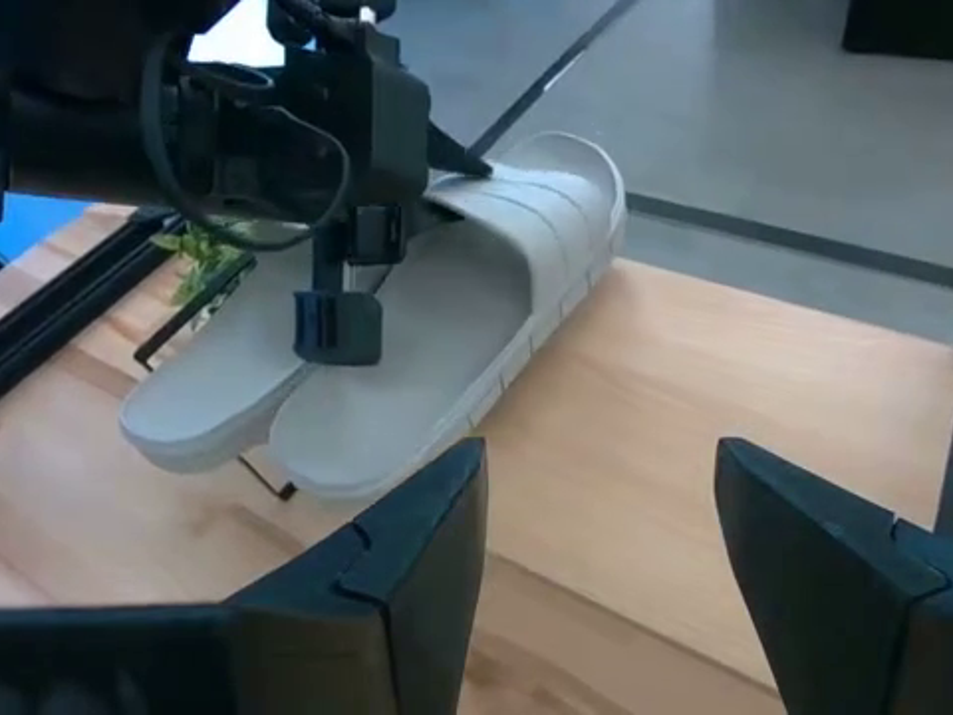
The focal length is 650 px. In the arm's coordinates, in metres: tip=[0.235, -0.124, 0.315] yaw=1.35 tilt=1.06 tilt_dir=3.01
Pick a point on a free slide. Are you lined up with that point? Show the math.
Free slide: at (223, 406)
Going straight down, the gripper lands at: (661, 705)
Gap right in the picture: about -0.206 m
Gap up in the picture: about 0.136 m
Picture right, in the arm's axes = (cos(yaw), sin(yaw)) = (cos(1.35), sin(1.35)) = (0.219, 0.976)
Picture up, in the arm's axes = (-sin(yaw), cos(yaw)) = (-0.976, 0.219)
Move = gap right * picture right + gap up * picture up = -0.206 * (0.219, 0.976) + 0.136 * (-0.976, 0.219) = (-0.178, -0.171) m
Goal = tip + move = (0.235, -0.124) + (-0.178, -0.171) = (0.057, -0.295) m
Length of the move = sqrt((-0.178)^2 + (-0.171)^2) = 0.247 m
Lined up (within 0.02 m)? 0.247 >= 0.02, so no
